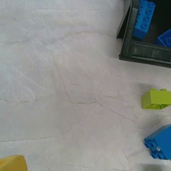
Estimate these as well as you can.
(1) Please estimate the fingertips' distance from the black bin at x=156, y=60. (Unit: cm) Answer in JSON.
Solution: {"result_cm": 18.4}
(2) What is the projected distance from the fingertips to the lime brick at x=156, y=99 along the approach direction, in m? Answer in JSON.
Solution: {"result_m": 0.130}
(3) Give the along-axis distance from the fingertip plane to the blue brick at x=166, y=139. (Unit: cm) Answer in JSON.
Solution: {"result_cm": 9.6}
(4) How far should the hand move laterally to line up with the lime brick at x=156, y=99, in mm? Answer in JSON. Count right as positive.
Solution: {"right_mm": 65}
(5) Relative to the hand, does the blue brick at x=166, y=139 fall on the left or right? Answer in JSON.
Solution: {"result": "right"}
